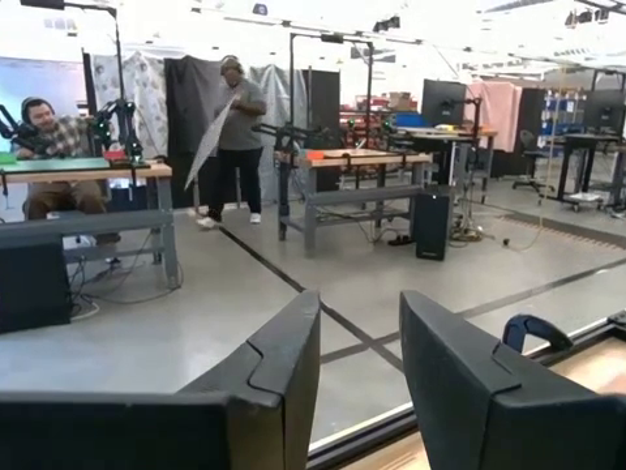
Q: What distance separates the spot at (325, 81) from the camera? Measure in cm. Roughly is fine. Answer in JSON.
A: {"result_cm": 427}
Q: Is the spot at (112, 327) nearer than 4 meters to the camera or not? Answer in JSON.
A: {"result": true}
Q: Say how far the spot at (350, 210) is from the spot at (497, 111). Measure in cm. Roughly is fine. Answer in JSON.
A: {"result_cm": 209}
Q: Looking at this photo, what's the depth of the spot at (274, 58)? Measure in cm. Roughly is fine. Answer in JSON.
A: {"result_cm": 488}
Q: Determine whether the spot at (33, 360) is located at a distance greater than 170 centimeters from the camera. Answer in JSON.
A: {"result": true}
